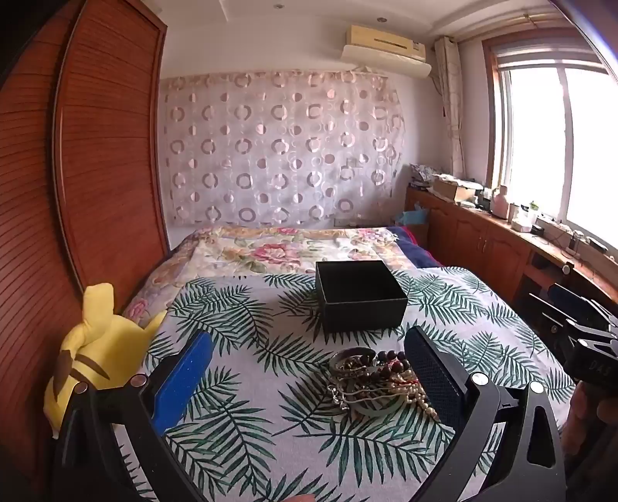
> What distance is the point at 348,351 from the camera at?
30.0 cm
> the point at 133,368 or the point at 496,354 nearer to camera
the point at 496,354
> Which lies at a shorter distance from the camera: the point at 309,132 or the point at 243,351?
the point at 243,351
